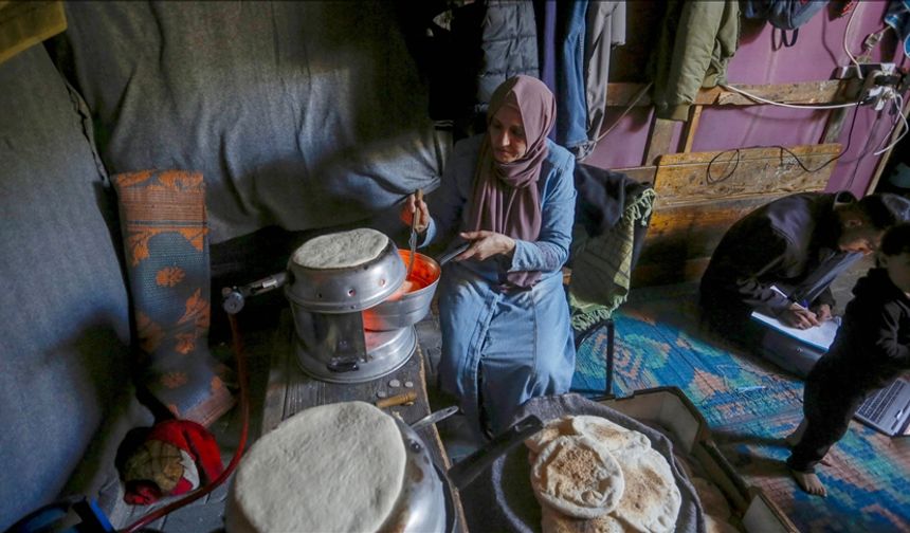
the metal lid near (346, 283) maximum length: 1 ft
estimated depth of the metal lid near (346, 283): 5 ft
